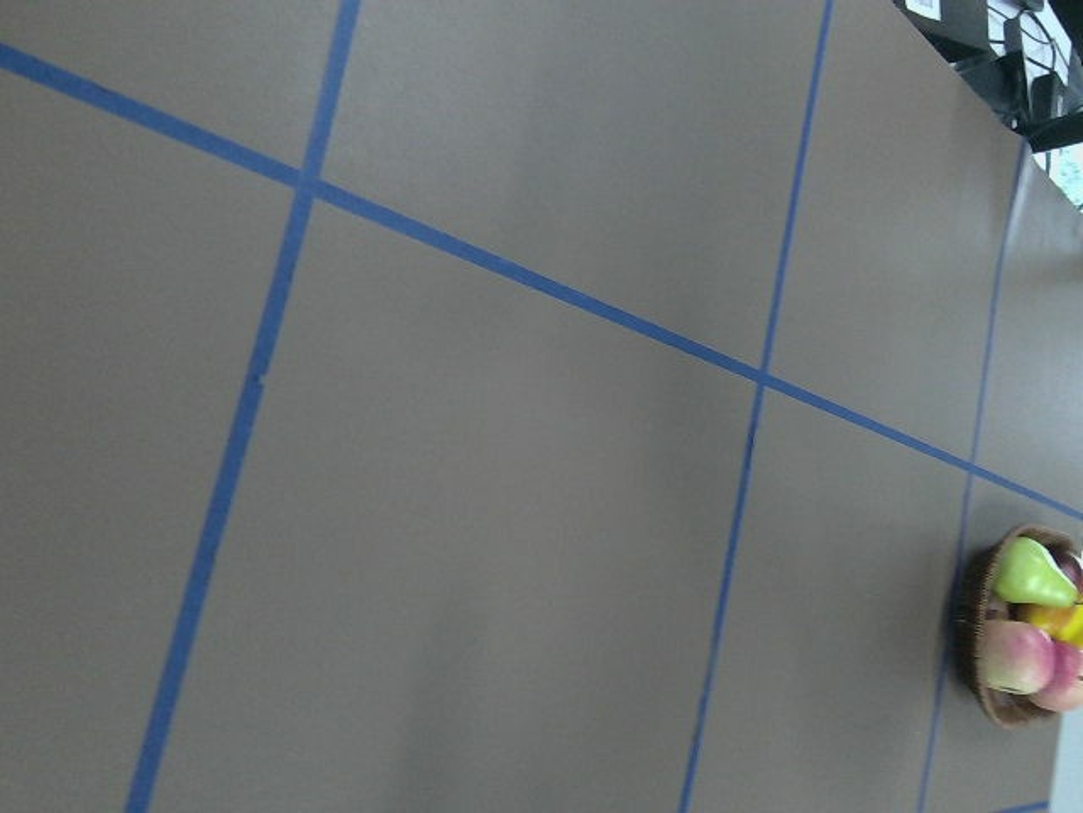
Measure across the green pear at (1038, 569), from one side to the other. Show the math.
Physical size ≈ 6.7 cm
Opposite edges: (1034, 603), (1041, 544)
Size in pixels = sqrt((1041 - 1034)^2 + (603 - 544)^2) = 59 px
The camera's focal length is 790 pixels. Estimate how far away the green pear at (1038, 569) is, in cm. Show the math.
Depth = focal length * physical size / size in pixels = 790 * 6.7 / 59 = 89.7 cm
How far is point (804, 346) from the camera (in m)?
0.73
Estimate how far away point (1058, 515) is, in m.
1.10
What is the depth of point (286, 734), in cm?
44.1
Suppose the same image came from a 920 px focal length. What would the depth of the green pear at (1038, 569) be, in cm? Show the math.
Depth = focal length * physical size / size in pixels = 920 * 6.7 / 59 = 104.5 cm
